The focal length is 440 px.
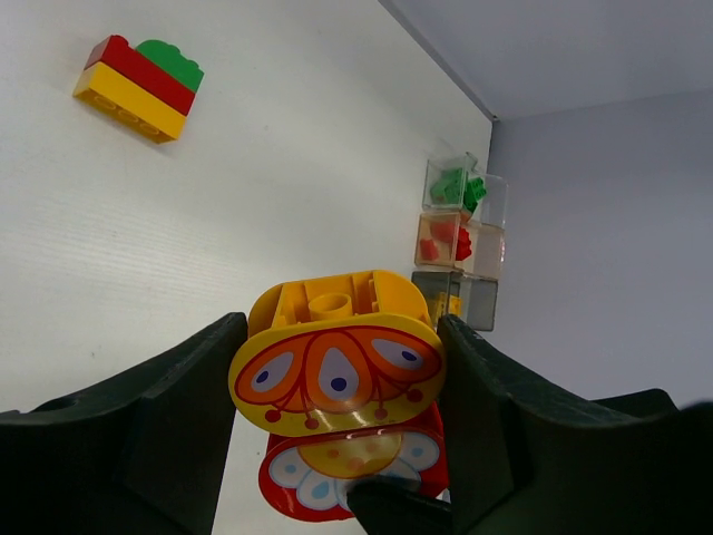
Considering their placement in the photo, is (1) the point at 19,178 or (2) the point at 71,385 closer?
(1) the point at 19,178

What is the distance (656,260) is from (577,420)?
729 millimetres

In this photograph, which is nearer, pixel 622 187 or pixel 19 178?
pixel 19 178

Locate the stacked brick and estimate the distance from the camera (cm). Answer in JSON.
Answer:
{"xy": [138, 74], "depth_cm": 29.1}

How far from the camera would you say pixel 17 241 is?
271 mm

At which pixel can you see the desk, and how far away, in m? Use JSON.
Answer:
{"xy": [167, 258], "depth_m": 0.347}

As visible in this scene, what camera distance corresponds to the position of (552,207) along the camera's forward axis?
754 mm

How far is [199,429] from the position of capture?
10.4 cm

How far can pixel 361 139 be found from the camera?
0.519 meters

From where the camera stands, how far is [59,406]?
0.071 m

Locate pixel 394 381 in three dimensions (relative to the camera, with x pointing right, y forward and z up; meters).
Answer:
(0.012, 0.121, -0.030)

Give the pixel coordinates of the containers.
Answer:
(457, 240)

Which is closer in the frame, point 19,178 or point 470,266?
point 19,178

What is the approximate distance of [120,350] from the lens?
12.72 inches

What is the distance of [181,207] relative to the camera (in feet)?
1.157

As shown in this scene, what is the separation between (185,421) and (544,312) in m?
0.736

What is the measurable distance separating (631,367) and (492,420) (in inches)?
27.55

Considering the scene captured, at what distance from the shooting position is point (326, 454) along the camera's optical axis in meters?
0.133

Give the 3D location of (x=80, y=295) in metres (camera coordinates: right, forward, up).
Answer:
(-0.189, 0.301, -0.015)

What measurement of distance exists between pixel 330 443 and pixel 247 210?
1.004 feet
